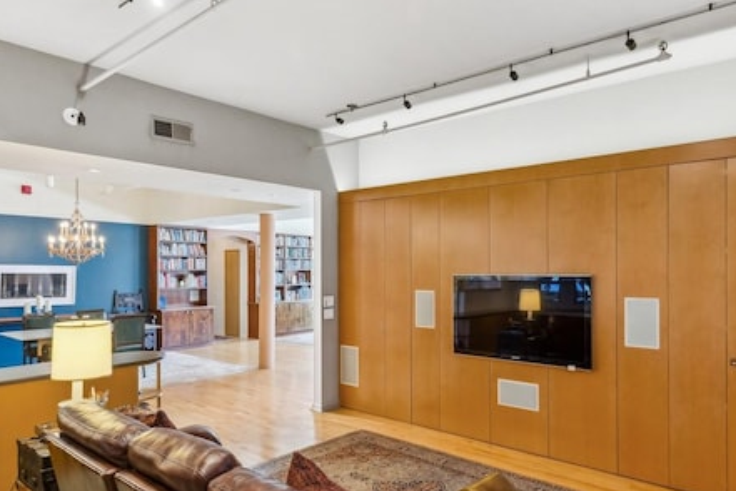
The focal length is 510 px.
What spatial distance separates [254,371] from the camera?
26.7 feet

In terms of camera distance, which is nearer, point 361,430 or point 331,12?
point 331,12

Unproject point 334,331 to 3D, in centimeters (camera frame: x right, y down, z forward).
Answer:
(-39, 103, 594)

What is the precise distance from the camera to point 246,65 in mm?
4020

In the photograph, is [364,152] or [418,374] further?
[364,152]

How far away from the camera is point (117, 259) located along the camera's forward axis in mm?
10216

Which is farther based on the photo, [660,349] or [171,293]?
[171,293]

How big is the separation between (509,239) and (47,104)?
3.80m

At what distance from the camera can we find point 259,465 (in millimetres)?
4137

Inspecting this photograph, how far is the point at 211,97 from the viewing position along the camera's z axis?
4.70 meters

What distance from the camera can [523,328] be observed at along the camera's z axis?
445 centimetres

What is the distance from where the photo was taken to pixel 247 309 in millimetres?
11906

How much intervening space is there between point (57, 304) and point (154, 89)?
676 centimetres

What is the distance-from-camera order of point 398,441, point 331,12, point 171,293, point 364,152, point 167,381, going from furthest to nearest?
point 171,293
point 167,381
point 364,152
point 398,441
point 331,12

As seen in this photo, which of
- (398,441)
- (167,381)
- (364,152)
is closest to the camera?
(398,441)

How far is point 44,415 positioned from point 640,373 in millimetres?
4478

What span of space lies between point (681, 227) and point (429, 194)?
2265 millimetres

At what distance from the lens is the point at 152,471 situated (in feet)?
5.87

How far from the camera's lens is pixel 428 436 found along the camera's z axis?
4.89m

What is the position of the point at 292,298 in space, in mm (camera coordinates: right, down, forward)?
(-1932, 1382, 13020)

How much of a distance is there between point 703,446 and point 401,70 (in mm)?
3629

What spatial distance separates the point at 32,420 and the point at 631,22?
4873mm

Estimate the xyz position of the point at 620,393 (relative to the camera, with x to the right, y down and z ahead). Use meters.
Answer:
(2.01, 1.18, 3.97)
